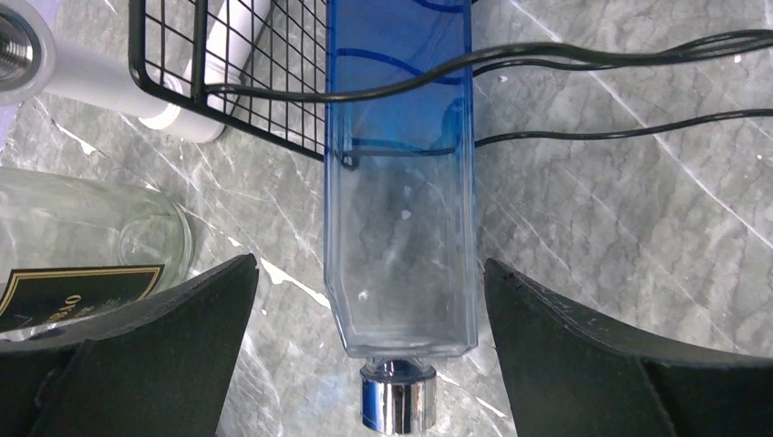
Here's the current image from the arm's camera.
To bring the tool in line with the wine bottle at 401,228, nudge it right.
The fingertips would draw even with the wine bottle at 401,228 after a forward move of 14 mm.
